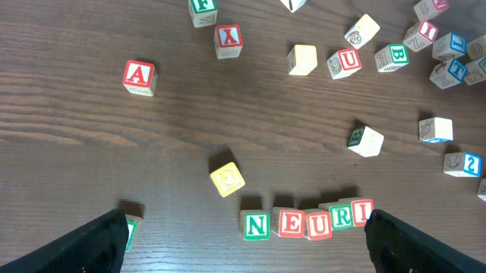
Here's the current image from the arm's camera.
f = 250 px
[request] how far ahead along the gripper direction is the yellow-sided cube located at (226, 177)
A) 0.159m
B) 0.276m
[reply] A
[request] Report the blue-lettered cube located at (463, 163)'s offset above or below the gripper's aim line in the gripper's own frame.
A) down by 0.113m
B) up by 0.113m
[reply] A
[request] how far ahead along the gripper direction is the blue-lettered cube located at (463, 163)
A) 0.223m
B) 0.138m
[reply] A
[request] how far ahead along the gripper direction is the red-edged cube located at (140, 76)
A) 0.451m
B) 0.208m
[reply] B
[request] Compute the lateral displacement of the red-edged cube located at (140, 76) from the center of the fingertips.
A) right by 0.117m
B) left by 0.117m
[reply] B
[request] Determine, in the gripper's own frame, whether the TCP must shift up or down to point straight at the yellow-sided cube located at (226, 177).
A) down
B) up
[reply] A
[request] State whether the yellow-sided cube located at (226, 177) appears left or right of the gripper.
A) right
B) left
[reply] B
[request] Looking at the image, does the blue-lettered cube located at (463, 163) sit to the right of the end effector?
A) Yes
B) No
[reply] A
